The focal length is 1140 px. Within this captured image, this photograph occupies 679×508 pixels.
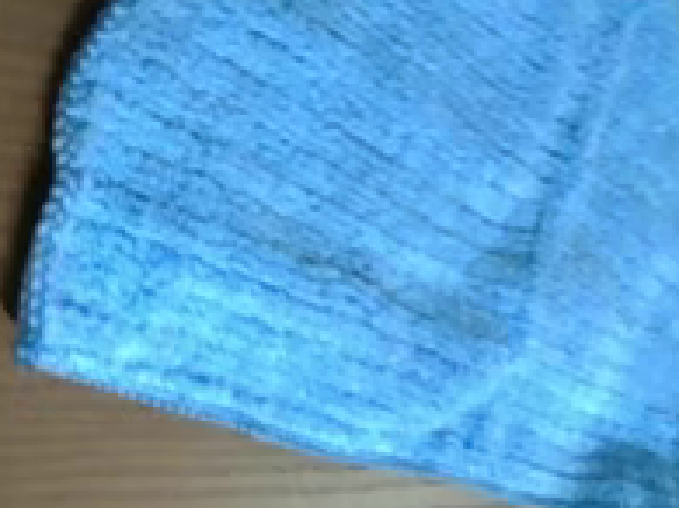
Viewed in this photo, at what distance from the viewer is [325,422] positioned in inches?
10.36

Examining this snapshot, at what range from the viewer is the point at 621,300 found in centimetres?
35.1

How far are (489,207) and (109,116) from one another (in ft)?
0.401

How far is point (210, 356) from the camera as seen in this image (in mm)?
229

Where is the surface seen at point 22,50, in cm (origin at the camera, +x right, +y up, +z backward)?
(-5.2, 3.3, -18.0)

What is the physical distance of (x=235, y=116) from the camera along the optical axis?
0.709ft

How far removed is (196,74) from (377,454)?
11.8cm

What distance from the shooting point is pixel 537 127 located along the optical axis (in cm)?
29.3

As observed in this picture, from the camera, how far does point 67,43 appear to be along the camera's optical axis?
0.187m

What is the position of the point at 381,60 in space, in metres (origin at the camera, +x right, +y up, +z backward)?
(0.008, 0.041, -0.243)

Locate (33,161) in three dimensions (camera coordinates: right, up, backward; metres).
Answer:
(-0.052, 0.016, -0.187)

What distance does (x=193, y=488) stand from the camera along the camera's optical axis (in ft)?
0.789

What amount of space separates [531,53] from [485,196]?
0.036 metres

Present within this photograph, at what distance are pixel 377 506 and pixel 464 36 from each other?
118mm

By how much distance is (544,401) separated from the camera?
33.7 cm

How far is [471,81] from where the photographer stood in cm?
26.8
